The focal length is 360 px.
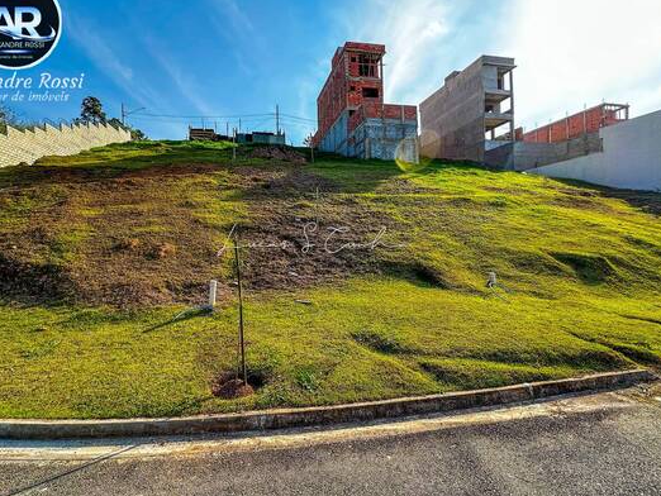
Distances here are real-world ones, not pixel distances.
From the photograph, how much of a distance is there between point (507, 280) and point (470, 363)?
521 cm

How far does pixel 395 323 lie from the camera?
6852 millimetres

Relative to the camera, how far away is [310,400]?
4.43 meters

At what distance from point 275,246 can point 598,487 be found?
893 centimetres

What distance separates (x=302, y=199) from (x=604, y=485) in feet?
42.6

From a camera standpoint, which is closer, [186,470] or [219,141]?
[186,470]

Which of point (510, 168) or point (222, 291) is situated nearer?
point (222, 291)

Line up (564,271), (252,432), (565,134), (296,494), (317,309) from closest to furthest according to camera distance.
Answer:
(296,494)
(252,432)
(317,309)
(564,271)
(565,134)

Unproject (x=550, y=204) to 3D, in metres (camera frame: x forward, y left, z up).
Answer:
(17.82, -10.49, 2.12)

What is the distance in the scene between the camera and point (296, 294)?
8.36 metres

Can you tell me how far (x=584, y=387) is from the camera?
5270 mm

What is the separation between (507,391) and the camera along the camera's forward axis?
4.90 metres

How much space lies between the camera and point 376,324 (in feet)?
22.2

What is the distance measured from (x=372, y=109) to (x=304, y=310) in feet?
77.7

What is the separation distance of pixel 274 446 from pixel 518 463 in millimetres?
2375

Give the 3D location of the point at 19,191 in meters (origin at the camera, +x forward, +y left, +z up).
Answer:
(13.65, 12.25, 2.23)

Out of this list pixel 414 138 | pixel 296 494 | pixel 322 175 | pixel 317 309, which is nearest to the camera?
pixel 296 494

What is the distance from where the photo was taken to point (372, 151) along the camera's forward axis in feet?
88.8

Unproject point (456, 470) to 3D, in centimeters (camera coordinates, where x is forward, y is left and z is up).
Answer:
(346, -116, -205)

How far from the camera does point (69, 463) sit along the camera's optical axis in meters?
3.38

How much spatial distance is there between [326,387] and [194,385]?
1.69m

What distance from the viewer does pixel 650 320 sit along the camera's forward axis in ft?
25.3

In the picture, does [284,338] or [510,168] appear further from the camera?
[510,168]
